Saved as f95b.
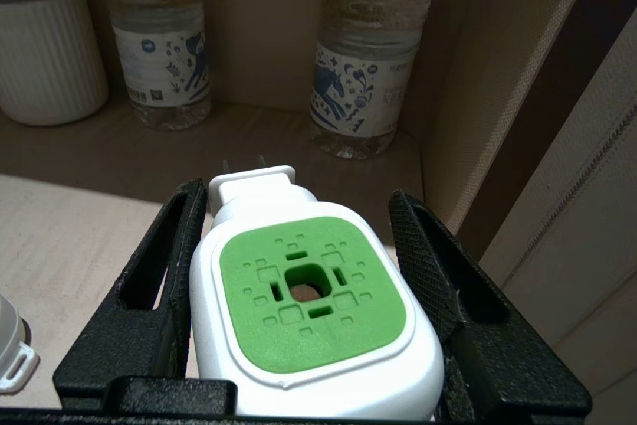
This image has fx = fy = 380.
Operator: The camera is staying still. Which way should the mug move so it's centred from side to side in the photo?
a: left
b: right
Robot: b: right
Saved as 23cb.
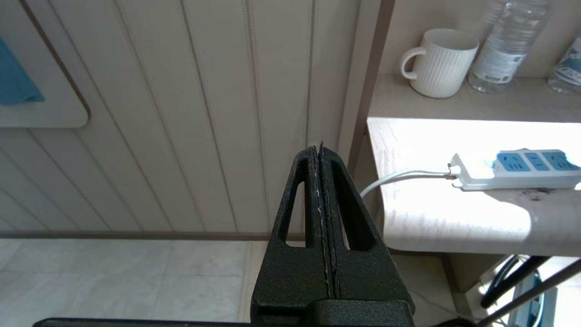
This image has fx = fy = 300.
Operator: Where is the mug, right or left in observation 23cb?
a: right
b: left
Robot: a: right
